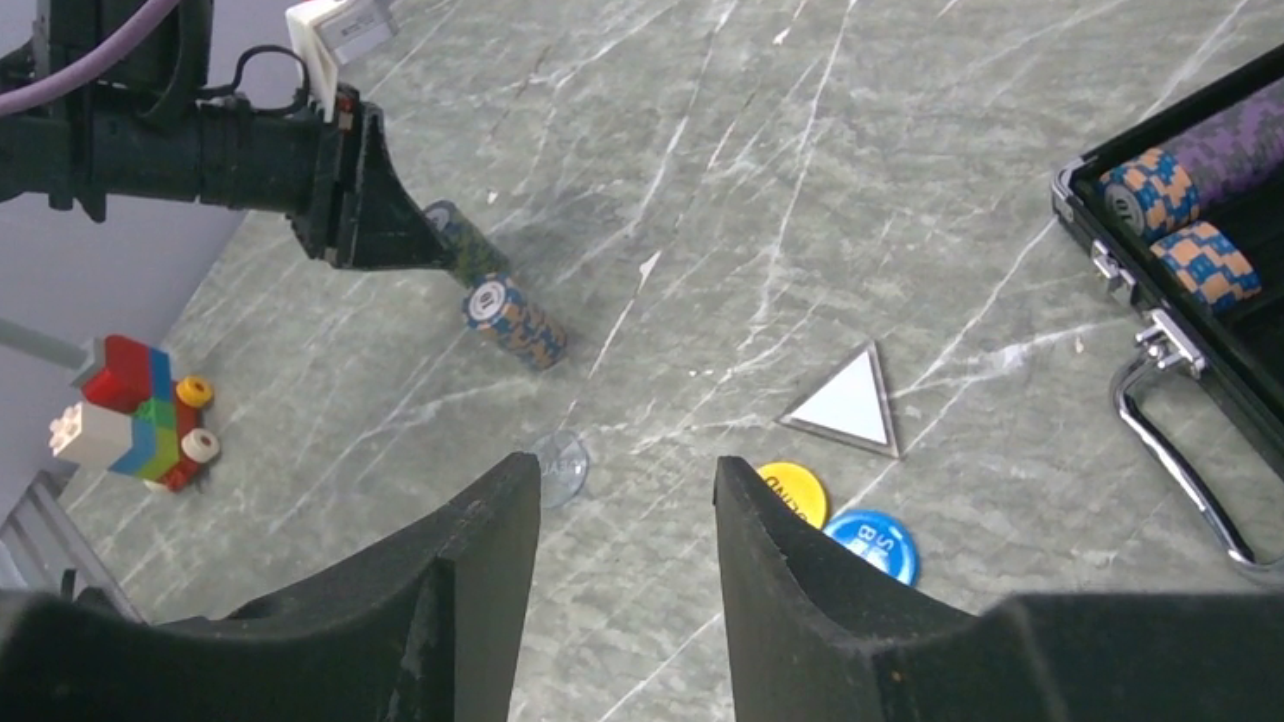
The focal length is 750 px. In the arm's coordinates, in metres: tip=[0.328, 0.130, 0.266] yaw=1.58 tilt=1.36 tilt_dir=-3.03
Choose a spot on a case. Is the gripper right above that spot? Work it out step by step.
Case: pixel (1272, 344)
Where the gripper would land: (880, 634)
Offset right in the picture ≈ 0.186 m
Offset up in the picture ≈ 0.108 m
Picture right, in the arm's axes = (cos(yaw), sin(yaw)) = (cos(1.58), sin(1.58)) = (-0.009, 1.000)
Picture up, in the arm's axes = (-sin(yaw), cos(yaw)) = (-1.000, -0.009)
Move = offset right × picture right + offset up × picture up = 0.186 × (-0.009, 1.000) + 0.108 × (-1.000, -0.009) = (-0.110, 0.185) m
New position = tip + move = (0.328, 0.130) + (-0.110, 0.185) = (0.218, 0.315) m
Distance to move = √((-0.110)² + 0.185²) = 0.215 m
Lined up (within 0.02 m)? 0.215 ≥ 0.02, so no
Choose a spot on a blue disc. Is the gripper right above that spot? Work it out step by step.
Blue disc: pixel (866, 532)
Where the gripper would land: (880, 634)
Offset right in the picture ≈ 0.001 m
Offset up in the picture ≈ 0.048 m
Picture right, in the arm's axes = (cos(yaw), sin(yaw)) = (cos(1.58), sin(1.58)) = (-0.009, 1.000)
Picture up, in the arm's axes = (-sin(yaw), cos(yaw)) = (-1.000, -0.009)
Move = offset right × picture right + offset up × picture up = 0.001 × (-0.009, 1.000) + 0.048 × (-1.000, -0.009) = (-0.048, 0.001) m
New position = tip + move = (0.328, 0.130) + (-0.048, 0.001) = (0.280, 0.131) m
Distance to move = √((-0.048)² + 0.001²) = 0.048 m
Lined up (within 0.02 m)? 0.048 ≥ 0.02, so no
